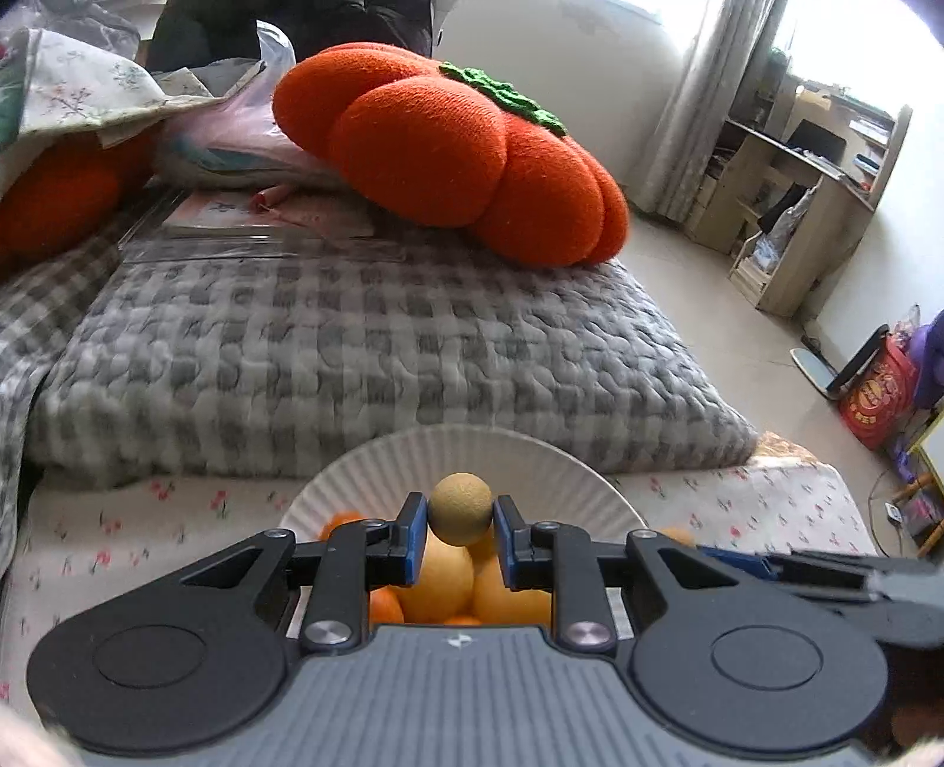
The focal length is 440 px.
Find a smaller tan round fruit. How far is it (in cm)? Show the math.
Position in the image: (459, 517)
Edge pixels: (461, 472), (461, 546)
Apparent size = 546 - 472 = 74 px
True size ~ 2.5 cm
Depth = focal length * true size / apparent size = 440 * 2.5 / 74 = 14.9 cm
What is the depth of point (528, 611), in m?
0.19
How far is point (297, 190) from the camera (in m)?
0.37
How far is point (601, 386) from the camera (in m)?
0.30
